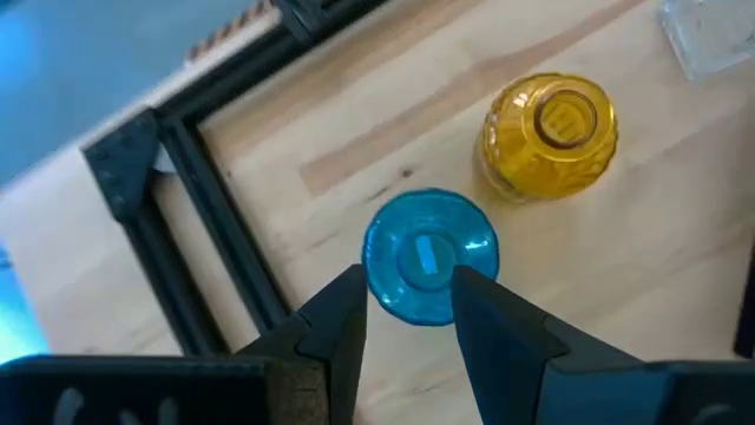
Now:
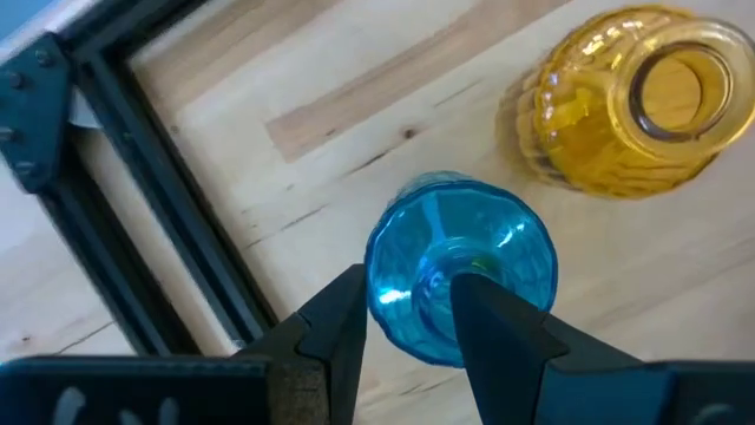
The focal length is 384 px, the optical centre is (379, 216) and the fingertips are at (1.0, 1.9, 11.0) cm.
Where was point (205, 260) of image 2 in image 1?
[247, 274]
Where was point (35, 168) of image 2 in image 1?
[124, 203]
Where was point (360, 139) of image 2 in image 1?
[369, 178]
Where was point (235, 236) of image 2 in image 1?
[270, 256]
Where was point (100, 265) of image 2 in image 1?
[163, 279]
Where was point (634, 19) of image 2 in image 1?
[535, 81]
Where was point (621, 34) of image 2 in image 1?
[528, 90]
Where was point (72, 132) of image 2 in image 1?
[154, 176]
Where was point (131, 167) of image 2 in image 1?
[196, 201]
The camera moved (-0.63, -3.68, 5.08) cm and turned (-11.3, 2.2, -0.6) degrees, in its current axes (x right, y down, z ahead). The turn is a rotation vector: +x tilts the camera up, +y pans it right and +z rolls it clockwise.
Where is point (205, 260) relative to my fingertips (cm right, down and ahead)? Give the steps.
In image 1: (247, 274)
Lens distortion: small
Without the rotation = (247, 274) rotated by (11.3, -2.2, 0.6) degrees = (231, 197)
Parallax in y = 197 - 260 = -63 px
Pixels from centre = 197 - 216 = -19 px
Depth = (focal length * move down - pixels from centre * move ahead) / parallax = (384 * (-3.68) - (-19) * 5.08) / (-63) = (-1413.12 - (-96.52)) / (-63) = -1316.6 / (-63) = 20.9 cm
Right of the camera = (x - centre x) * depth / focal length = (205 - 379) * 20.9 / 384 = -9.5 cm
Down from the camera = (y - centre y) * depth / focal length = (260 - 216) * 20.9 / 384 = 2.4 cm
From the fingertips = (right, down, depth) - fingertips = (-9.5, 2.4, 20.9) - (1.0, 1.9, 11.0) = (-10.5, 0.5, 9.9) cm
Would the fingertips close on that exact spot? no
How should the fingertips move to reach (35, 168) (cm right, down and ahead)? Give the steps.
In image 1: (124, 203)
Lens distortion: small
Without the rotation = (124, 203) rotated by (11.3, -2.2, 0.6) degrees = (95, 121)
Parallax in x = 95 - 35 = 60 px
Pixels from centre = 95 - 379 = -284 px
Depth = (focal length * move right - pixels from centre * move ahead) / parallax = (384 * (-0.63) - (-284) * 5.08) / 60 = (-241.92 - (-1442.72)) / 60 = 1200.8 / 60 = 20.0 cm
Right of the camera ≈ -18.2 cm
Down from the camera ≈ -2.5 cm
From the fingertips = (right, down, depth) - fingertips = (-18.2, -2.5, 20.0) - (1.0, 1.9, 11.0) = (-19.2, -4.4, 9.0) cm
Would the fingertips close on that exact spot? no
